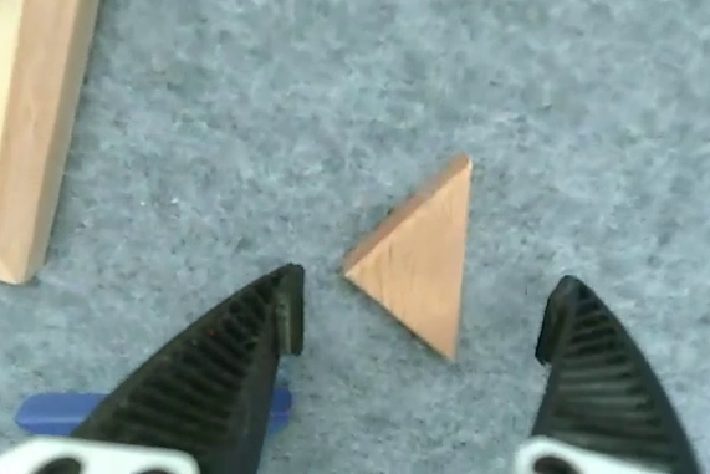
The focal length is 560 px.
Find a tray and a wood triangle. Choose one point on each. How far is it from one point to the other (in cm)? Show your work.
Tray: pixel (49, 64), depth: about 10.3 cm
Wood triangle: pixel (418, 256), depth: about 11.5 cm
Gap across the image: about 7.8 cm
Depth gap = 11.5 - 10.3 = 1.2 cm
Straight-line distance = sqrt(gap across the image^2 + depth gap^2) = sqrt(7.8^2 + 1.2^2) = 7.9 cm
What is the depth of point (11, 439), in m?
0.145
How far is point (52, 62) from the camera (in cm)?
10.3
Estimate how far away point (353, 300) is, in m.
0.129
